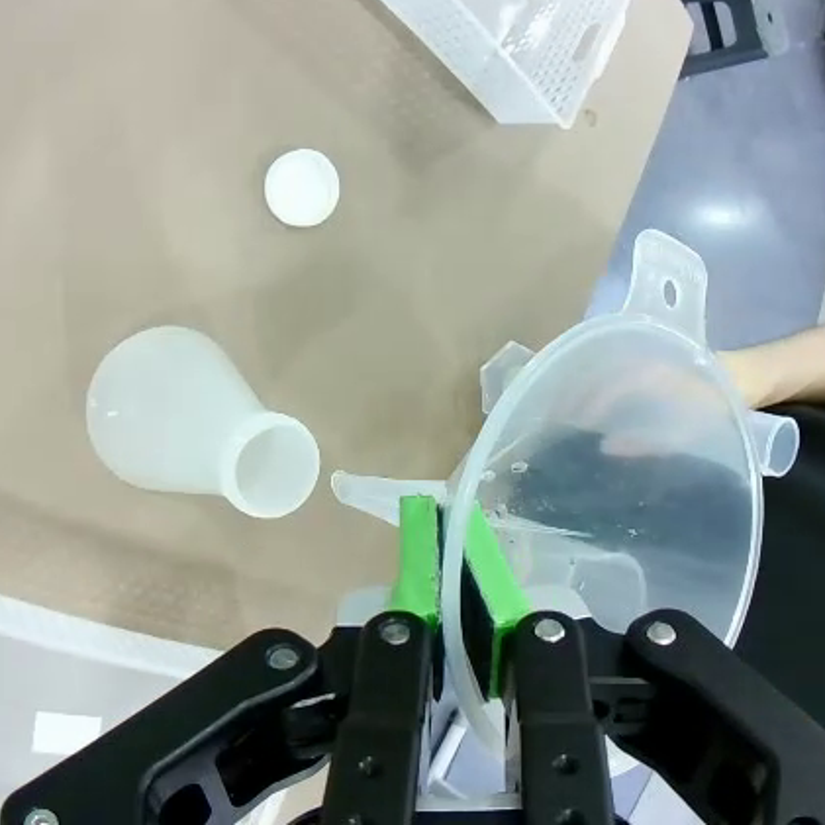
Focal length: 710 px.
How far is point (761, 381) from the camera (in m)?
0.557
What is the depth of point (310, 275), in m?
0.495
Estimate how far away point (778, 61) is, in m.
2.766
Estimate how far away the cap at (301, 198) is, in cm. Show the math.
Real span ~ 5.5 cm
Endpoints: (301, 149), (301, 228)
Span in pixels = 228 - 149 = 79 px
Depth = focal length * real span / span in pixels = 710 * 5.5 / 79 = 49.4 cm
